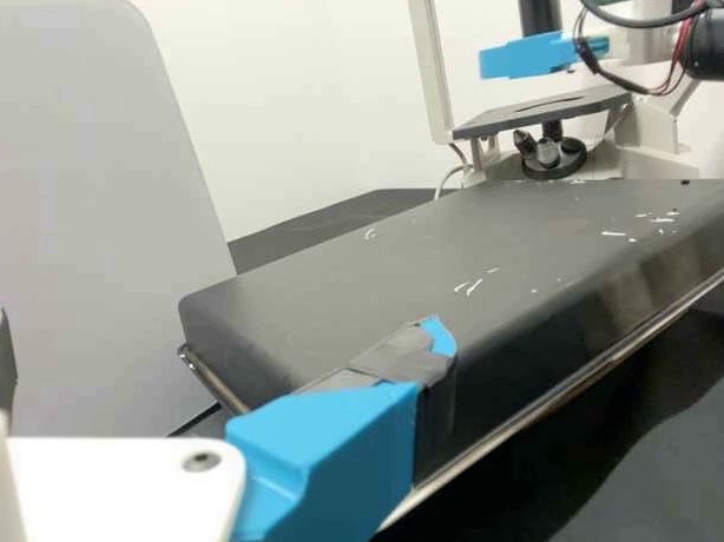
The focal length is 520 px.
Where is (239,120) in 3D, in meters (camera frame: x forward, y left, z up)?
(1.102, 0.254, 0.313)

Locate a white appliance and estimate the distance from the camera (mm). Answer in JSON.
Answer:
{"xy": [90, 203], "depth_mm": 395}

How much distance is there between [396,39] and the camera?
115.2 centimetres

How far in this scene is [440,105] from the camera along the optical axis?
66.8 centimetres

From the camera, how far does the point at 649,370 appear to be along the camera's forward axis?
0.384 m

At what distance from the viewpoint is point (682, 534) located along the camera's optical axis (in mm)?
259

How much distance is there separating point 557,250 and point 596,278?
4.6cm

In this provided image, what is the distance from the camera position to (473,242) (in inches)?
15.30

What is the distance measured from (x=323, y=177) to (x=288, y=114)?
0.533ft

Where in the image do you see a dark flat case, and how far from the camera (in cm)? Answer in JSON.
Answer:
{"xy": [513, 275], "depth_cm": 31.2}

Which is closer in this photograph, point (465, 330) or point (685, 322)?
point (465, 330)

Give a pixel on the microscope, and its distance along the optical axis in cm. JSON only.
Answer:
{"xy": [429, 61], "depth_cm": 65.8}

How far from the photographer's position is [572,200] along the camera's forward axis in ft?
1.417

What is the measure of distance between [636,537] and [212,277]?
35.9 cm

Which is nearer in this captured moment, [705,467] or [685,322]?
[705,467]

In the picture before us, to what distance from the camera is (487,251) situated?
36.0 centimetres

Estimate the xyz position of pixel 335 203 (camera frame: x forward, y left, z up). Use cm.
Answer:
(127.4, 6.4, 16.4)

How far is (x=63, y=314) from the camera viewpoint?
38.9cm

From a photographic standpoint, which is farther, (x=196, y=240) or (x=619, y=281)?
(x=196, y=240)

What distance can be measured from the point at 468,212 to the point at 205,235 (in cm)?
23.3
